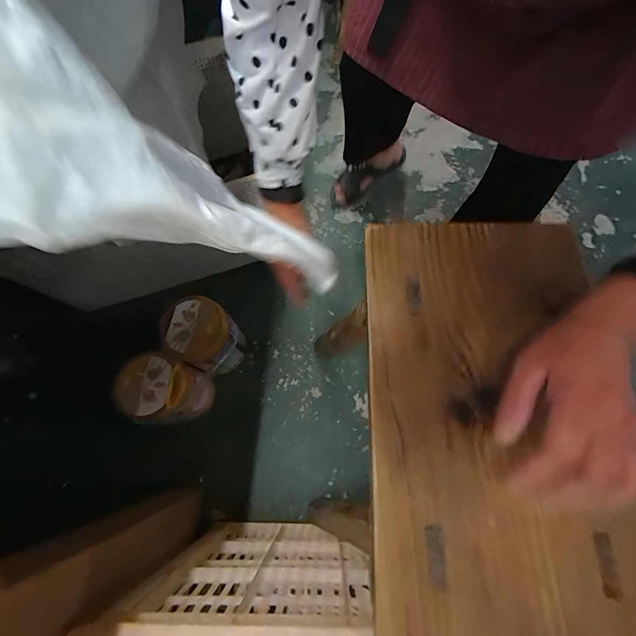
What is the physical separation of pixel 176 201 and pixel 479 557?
0.329m

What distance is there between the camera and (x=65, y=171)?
0.147m

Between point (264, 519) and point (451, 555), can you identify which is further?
point (264, 519)

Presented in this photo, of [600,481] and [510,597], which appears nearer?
[600,481]

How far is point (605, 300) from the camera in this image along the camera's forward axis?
22.9 centimetres

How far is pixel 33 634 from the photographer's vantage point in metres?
0.284

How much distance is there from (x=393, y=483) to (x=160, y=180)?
272mm

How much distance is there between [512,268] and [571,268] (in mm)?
67

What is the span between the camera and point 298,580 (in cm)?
42.4

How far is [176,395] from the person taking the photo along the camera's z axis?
586 mm

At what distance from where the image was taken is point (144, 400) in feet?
1.921

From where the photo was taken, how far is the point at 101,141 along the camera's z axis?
15.3 cm

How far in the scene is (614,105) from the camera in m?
0.345

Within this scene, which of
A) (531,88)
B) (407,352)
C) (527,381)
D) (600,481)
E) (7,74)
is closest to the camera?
(7,74)

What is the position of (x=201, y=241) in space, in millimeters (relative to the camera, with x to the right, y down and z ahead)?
(-75, -49, 206)

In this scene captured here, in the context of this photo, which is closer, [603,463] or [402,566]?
[603,463]

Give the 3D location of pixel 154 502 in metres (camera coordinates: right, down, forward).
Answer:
(-0.270, 0.304, 0.527)

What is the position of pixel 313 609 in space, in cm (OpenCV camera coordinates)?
(-0.6, 33.7, 37.0)

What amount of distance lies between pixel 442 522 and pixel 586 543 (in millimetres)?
110

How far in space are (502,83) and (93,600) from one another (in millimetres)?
775

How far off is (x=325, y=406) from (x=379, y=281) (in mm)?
500

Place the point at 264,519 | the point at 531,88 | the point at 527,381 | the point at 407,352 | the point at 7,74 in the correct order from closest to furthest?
the point at 7,74, the point at 527,381, the point at 407,352, the point at 531,88, the point at 264,519

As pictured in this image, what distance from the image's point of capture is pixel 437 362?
296 millimetres
